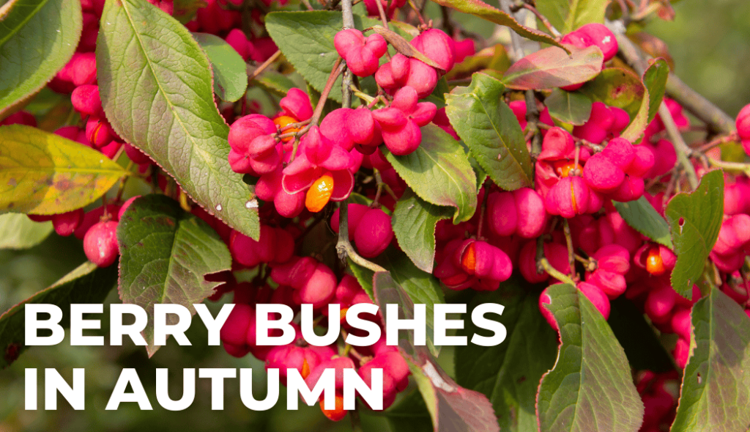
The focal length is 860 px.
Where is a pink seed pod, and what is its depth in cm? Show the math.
Position in the image: (360, 50)
Opposite edges: (336, 35), (377, 61)
Apparent span = √((377 − 336)² + (61 − 35)²) = 49 px
Real span ≈ 1.1 cm
Depth = focal length × real span / apparent span = 860 × 1.1 / 49 = 19.3 cm
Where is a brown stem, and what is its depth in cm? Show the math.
Position in the image: (569, 247)
Opposite edges: (564, 218), (574, 278)
Apparent span = √((574 − 564)² + (278 − 218)²) = 61 px
Real span ≈ 1.6 cm
Depth = focal length × real span / apparent span = 860 × 1.6 / 61 = 22.6 cm
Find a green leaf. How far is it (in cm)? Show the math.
Position in the image: (166, 257)
Opposite edges: (153, 353), (160, 196)
Apparent span = √((160 − 153)² + (353 − 196)²) = 157 px
Real span ≈ 4.0 cm
Depth = focal length × real span / apparent span = 860 × 4.0 / 157 = 21.9 cm
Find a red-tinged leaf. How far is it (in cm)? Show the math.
Position in the image: (554, 68)
Opposite edges: (502, 78), (601, 59)
Apparent span = √((601 − 502)² + (78 − 59)²) = 101 px
Real span ≈ 2.7 cm
Depth = focal length × real span / apparent span = 860 × 2.7 / 101 = 23.0 cm
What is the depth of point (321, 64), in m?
0.222
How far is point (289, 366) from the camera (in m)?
0.221
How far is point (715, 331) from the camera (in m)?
0.235
